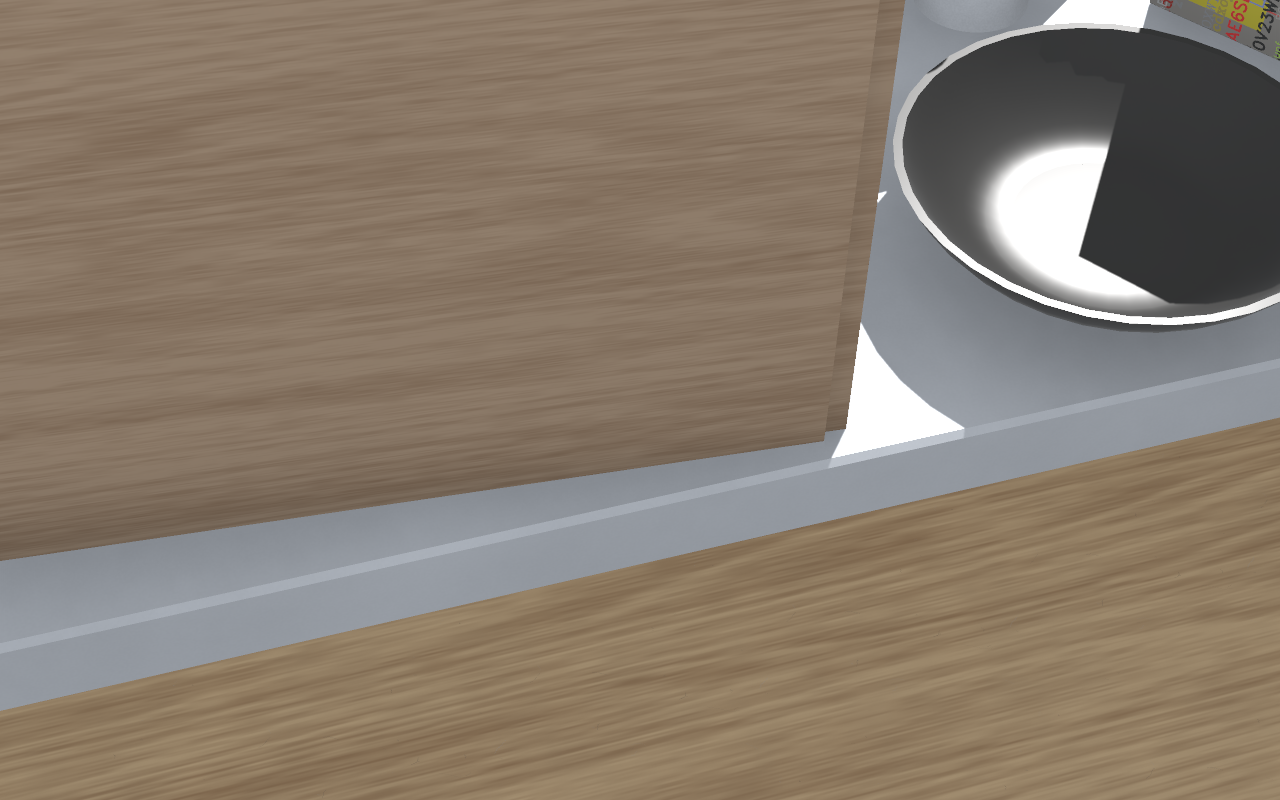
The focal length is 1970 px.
Query: 100 cm: is the bowl at (x=1101, y=174) farther than that from the camera? Return a boolean.
Result: False
Query: Can you tell how far the spot at (x=526, y=341) is from the camera in centimetres?
Result: 53
Query: how much further is the spot at (x=602, y=751) than the spot at (x=409, y=419) from the cam
(in centimetres)
Result: 80
